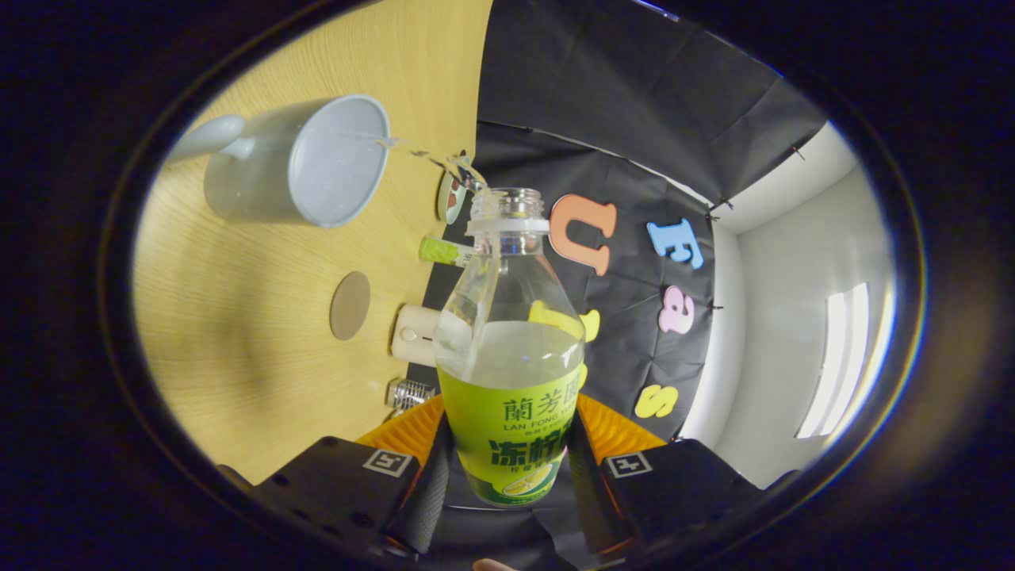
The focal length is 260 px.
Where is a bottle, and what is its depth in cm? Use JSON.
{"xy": [509, 351], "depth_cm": 8.6}
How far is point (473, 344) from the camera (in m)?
0.088
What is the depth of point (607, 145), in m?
0.894
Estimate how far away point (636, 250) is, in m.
0.976
